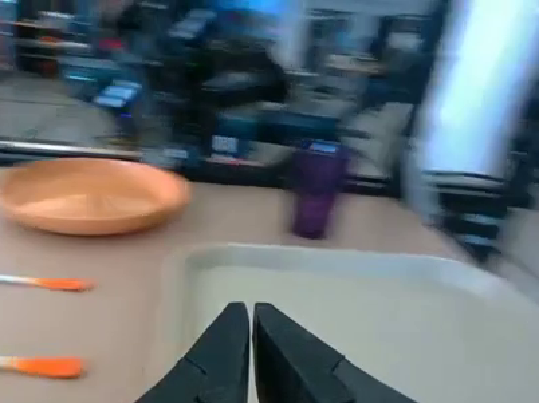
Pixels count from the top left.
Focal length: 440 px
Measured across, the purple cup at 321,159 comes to 5.7 centimetres.
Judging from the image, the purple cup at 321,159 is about 11.6 centimetres long.
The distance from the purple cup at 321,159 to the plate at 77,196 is 33.1 centimetres.
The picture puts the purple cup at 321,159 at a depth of 51.6 centimetres.
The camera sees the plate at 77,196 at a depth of 60.5 centimetres.
